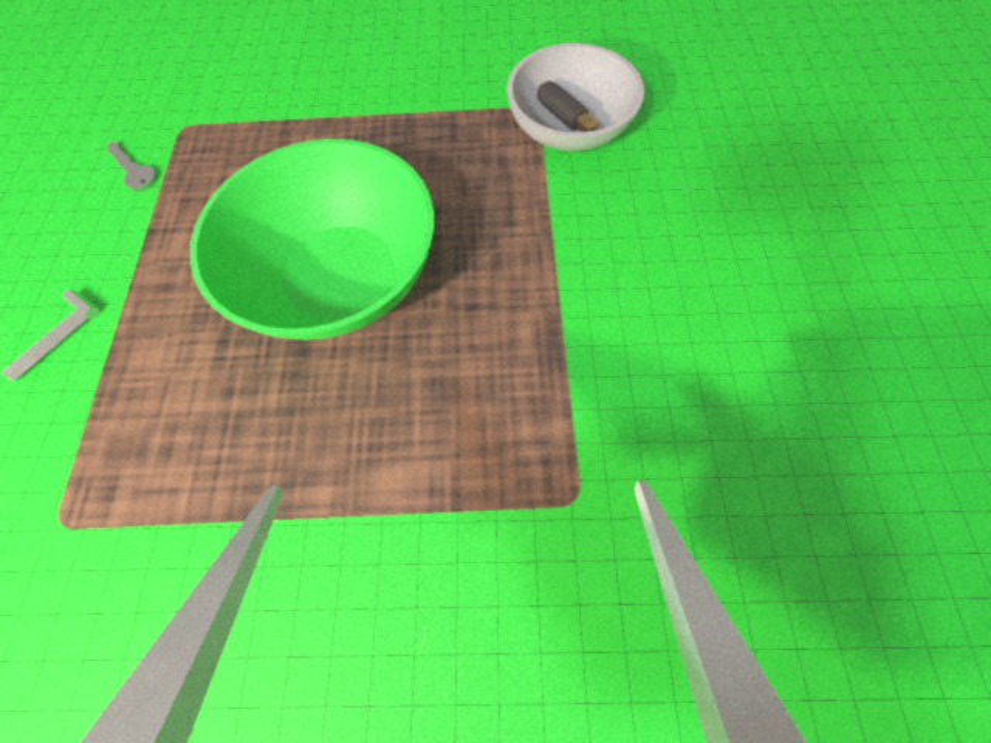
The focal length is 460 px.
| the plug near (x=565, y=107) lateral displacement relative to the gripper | 0.058 m right |
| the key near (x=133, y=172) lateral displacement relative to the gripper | 0.217 m left |
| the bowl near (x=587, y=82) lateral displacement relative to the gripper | 0.076 m right |
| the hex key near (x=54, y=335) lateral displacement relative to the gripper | 0.223 m left |
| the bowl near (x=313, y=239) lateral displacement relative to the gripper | 0.093 m left |
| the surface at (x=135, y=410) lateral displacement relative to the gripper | 0.171 m left |
